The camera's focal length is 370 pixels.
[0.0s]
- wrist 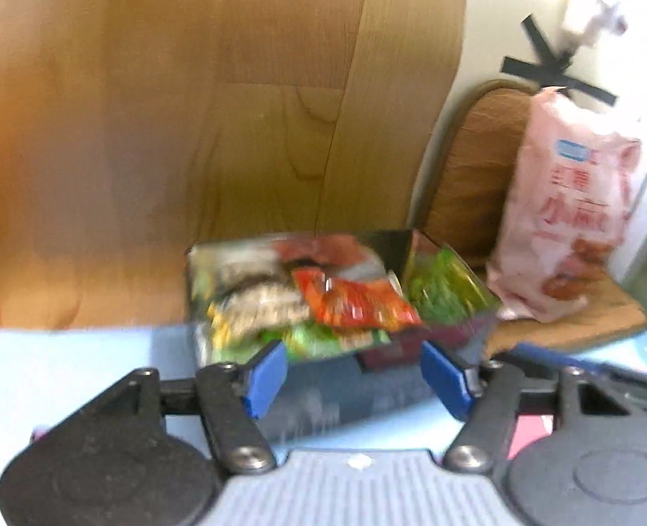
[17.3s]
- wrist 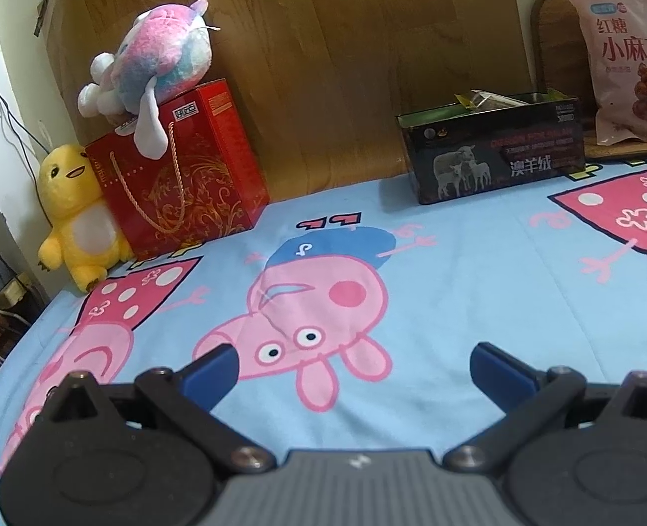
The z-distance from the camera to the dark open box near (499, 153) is 0.334 m.
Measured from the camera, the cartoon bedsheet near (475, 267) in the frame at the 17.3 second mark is 0.255 m away.
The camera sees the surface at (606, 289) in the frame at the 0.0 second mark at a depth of 0.411 m.
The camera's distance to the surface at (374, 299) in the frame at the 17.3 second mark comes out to 0.265 m.
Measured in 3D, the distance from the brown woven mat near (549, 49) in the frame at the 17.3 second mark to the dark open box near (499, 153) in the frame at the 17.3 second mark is 0.230 m.
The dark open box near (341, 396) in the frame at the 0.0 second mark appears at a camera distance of 0.210 m.
